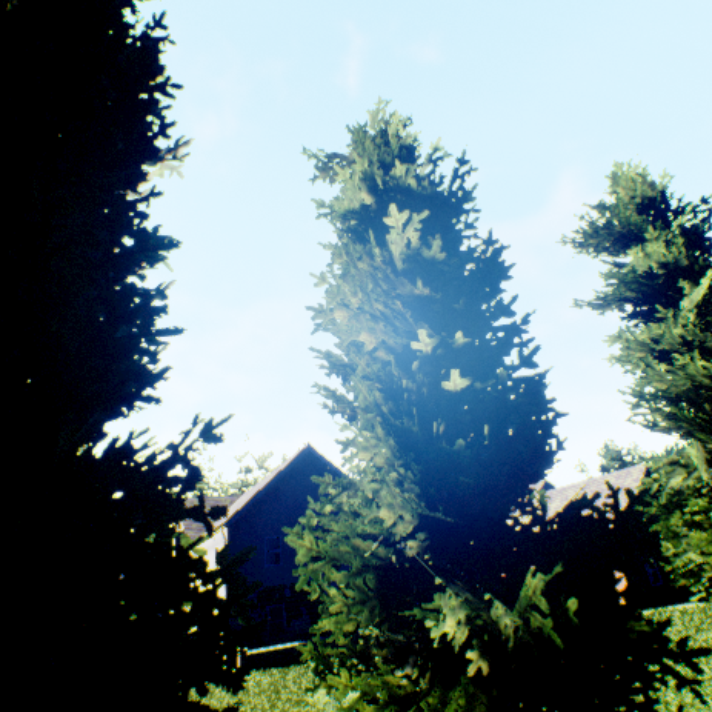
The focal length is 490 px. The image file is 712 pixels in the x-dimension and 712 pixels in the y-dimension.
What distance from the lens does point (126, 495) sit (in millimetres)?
3344

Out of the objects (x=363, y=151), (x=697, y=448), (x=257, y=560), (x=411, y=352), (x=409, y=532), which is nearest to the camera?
(x=409, y=532)

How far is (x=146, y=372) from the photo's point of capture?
5.02 metres

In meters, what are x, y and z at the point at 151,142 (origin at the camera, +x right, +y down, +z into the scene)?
(-2.45, -2.57, 5.73)

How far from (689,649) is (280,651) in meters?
22.2

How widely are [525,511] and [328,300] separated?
198 inches

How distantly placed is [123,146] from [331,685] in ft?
24.0

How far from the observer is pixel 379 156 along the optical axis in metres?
10.0

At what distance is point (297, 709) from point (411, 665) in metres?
9.88

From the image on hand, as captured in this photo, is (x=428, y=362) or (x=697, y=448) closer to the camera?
(x=428, y=362)

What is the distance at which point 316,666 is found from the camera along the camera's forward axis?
6615mm

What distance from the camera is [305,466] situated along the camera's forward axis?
31793mm

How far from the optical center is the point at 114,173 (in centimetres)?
478

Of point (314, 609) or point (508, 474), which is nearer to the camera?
point (508, 474)

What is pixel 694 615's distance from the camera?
22.0 metres

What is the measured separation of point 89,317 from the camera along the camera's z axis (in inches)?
148

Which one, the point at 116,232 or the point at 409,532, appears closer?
the point at 116,232

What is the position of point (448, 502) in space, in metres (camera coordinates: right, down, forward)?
(1.32, 2.08, 7.20)

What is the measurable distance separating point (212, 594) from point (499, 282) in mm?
6670

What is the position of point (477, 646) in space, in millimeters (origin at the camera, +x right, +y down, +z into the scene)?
(1343, 3205, 5654)

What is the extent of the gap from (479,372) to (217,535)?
26.8 meters

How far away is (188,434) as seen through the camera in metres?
3.74

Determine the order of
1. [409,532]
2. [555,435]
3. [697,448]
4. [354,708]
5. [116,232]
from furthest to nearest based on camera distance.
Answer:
[697,448] → [409,532] → [555,435] → [354,708] → [116,232]
